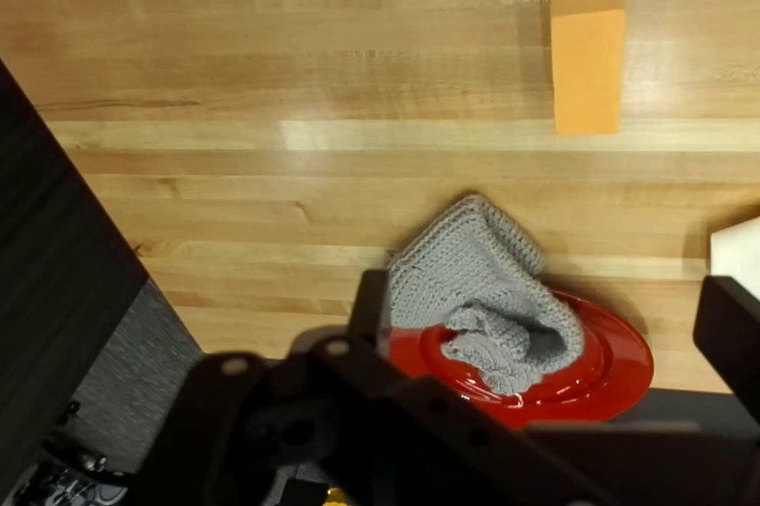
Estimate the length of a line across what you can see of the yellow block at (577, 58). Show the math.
Physical span ≈ 3.7 cm
Endpoints: (551, 60), (623, 57)
Span in pixels = √((623 - 551)² + (60 - 57)²) = 72 px
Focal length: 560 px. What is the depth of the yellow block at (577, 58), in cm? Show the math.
Distance = focal length × physical span / span in pixels = 560 × 3.7 / 72 = 28.8 cm
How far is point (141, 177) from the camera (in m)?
0.459
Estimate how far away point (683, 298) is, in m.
0.477
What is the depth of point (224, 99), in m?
0.393
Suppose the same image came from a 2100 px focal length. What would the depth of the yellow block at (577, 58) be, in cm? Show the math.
Distance = focal length × physical span / span in pixels = 2100 × 3.7 / 72 = 107.9 cm
